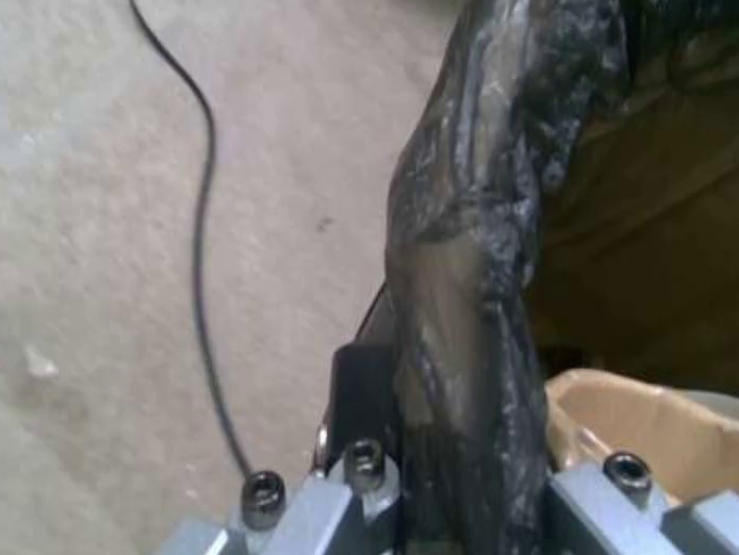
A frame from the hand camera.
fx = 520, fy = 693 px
Input: If I drew a straight line from the point at (52, 162) to the point at (318, 56), how long would it be? [cm]
Output: Around 28.7 cm, point to point.
Input: Could you work out the distance between the point at (220, 271) and the point at (33, 28)? [cm]
Output: Looks like 29.7 cm.
Input: Checking: how far is the point at (318, 56) from my camera right now? [cm]
Output: Maybe 60.0 cm.
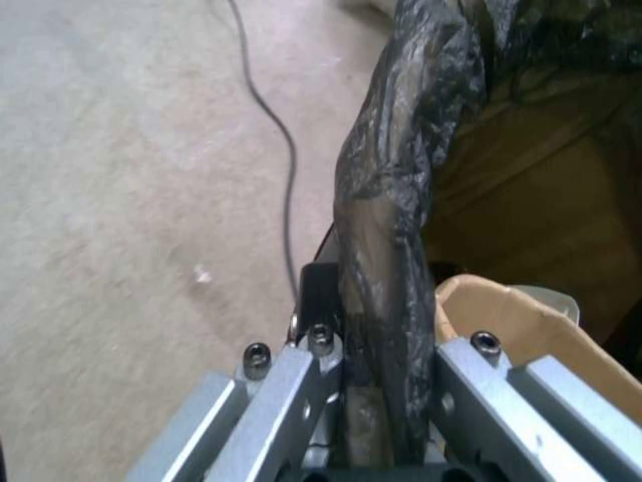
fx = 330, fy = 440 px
Input: If I drew a straight line from the point at (20, 329) to the point at (250, 373), how long would it be? [cm]
Output: Around 46.4 cm, point to point.
Input: Could you work out the distance between the point at (253, 157) and the point at (121, 331)? [cm]
Output: Looks like 28.2 cm.
Input: Checking: how far is the point at (237, 458) from my camera right now? [cm]
Output: Maybe 6.8 cm.
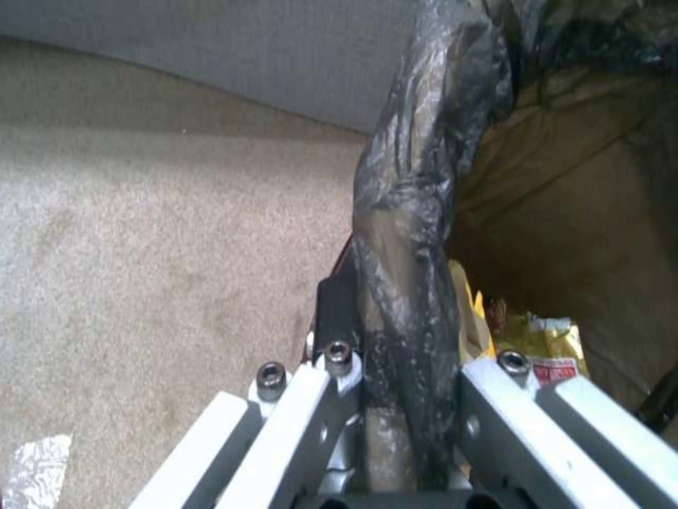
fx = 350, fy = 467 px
Input: If I drew a straight line from the foil scrap at (35, 470) to the point at (31, 440), how long would it be? [cm]
Output: Around 2.3 cm, point to point.
Input: Could you work out the distance between the point at (131, 189) and the point at (318, 177)? [cm]
Output: Looks like 26.0 cm.
Input: Checking: how far is the point at (20, 314) from my camera right now? [cm]
Output: Maybe 37.7 cm.
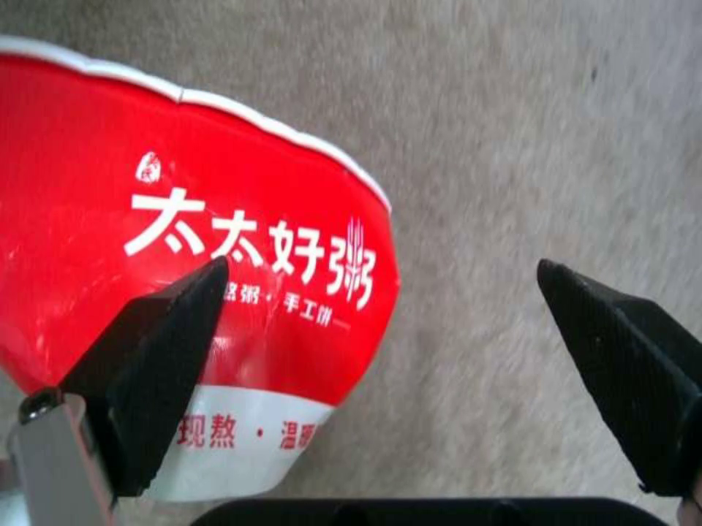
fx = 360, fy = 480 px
Input: If I drew a straight line from the point at (327, 441) to the point at (518, 63), how long would it be? [cm]
Output: Around 20.4 cm, point to point.
Input: Could you work out the distance between the point at (675, 302) and the point at (58, 35)? [cm]
Output: Looks like 40.9 cm.
Input: Checking: how far is the point at (675, 302) from my camera right now? [cm]
Output: Maybe 27.1 cm.
